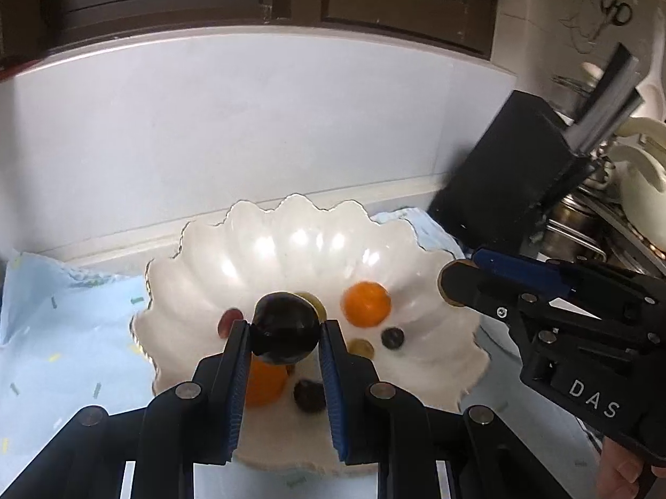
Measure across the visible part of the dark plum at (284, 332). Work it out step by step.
Physical span ≈ 2.7 cm
Edges: (275, 364), (295, 294)
Apparent span = √((295 - 275)² + (364 - 294)²) = 73 px
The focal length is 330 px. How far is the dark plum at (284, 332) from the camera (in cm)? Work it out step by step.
Depth = focal length × physical span / apparent span = 330 × 2.7 / 73 = 12.2 cm
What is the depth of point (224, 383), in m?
0.081
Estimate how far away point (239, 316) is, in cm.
28.2
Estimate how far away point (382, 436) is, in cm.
6.7
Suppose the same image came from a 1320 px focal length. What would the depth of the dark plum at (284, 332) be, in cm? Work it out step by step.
Depth = focal length × physical span / apparent span = 1320 × 2.7 / 73 = 48.8 cm
